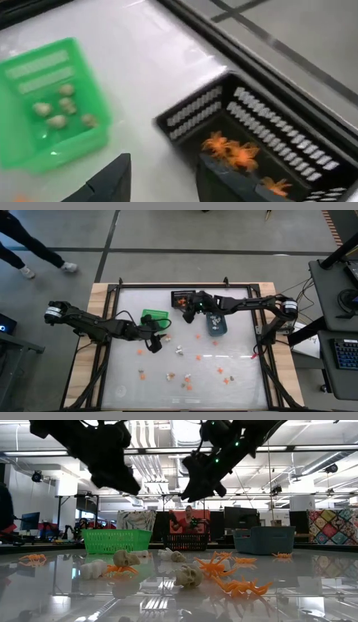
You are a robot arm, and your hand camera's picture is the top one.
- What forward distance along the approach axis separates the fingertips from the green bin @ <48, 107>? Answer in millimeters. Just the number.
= 193
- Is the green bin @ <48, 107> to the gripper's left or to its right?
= left
